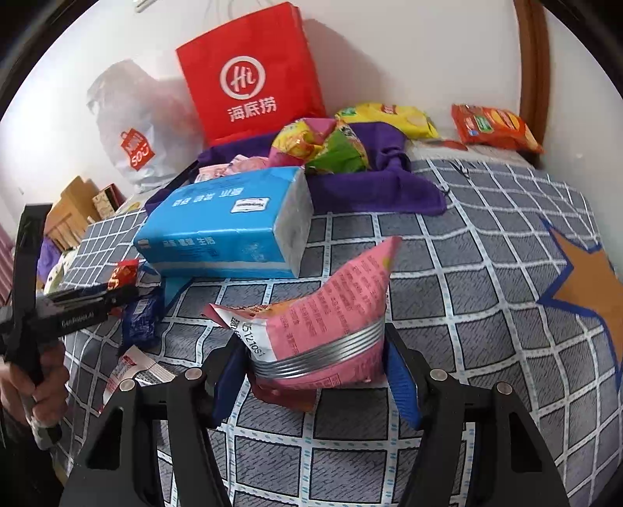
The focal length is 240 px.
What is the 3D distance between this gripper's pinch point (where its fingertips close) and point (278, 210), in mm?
79

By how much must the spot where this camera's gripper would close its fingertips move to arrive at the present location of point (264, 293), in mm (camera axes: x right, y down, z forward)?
(-40, -16, 48)

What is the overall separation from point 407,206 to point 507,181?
0.166 meters

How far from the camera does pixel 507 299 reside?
12.7cm

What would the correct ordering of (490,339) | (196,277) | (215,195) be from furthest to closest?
(196,277)
(215,195)
(490,339)

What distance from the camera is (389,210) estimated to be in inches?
8.47

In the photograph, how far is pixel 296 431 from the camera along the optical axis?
0.336 ft

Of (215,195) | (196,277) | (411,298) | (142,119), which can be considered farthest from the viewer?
(142,119)

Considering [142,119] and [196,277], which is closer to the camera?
[196,277]

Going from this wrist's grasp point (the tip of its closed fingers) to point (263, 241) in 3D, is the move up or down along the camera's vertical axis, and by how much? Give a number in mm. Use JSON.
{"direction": "up", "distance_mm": 51}

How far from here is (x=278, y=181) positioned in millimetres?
174

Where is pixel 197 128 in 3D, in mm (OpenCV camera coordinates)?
(-250, -287, 401)

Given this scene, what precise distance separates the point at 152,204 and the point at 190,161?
0.212 meters

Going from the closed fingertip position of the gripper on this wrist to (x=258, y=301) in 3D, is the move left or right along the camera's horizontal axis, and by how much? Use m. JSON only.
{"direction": "left", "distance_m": 0.044}

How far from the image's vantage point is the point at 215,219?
0.517 ft

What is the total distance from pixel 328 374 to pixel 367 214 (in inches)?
6.52

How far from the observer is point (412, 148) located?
31.2cm

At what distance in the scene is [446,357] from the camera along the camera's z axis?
0.119 metres

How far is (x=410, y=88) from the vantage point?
13.97 inches

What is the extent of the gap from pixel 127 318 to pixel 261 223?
0.156 meters

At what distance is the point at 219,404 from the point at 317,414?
0.064m

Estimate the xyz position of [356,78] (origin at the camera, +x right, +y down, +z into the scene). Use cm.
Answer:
(7.8, -36.5, 36.1)

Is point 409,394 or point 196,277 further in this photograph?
point 196,277

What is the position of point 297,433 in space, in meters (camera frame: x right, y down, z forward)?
(-0.010, 0.087, 0.102)

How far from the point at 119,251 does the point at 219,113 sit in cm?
29.7

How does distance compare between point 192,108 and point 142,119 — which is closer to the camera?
point 142,119

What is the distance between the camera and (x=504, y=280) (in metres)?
0.138
